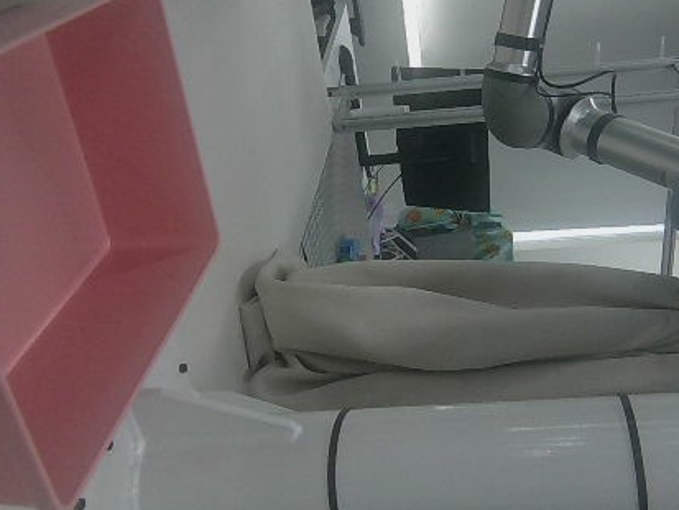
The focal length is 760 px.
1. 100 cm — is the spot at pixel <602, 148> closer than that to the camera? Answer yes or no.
No.
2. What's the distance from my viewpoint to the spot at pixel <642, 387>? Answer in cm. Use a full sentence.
From the viewpoint of this photo, the spot at pixel <642, 387> is 100.5 cm away.
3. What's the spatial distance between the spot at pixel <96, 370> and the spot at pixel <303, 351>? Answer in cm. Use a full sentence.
A string stretched from the spot at pixel <96, 370> to the spot at pixel <303, 351> would measure 53.6 cm.
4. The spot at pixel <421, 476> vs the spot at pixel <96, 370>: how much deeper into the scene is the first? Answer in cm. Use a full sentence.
Relative to the camera, the spot at pixel <421, 476> is deeper than the spot at pixel <96, 370> by 11.1 cm.
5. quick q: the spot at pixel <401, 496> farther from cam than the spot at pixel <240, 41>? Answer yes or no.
No.
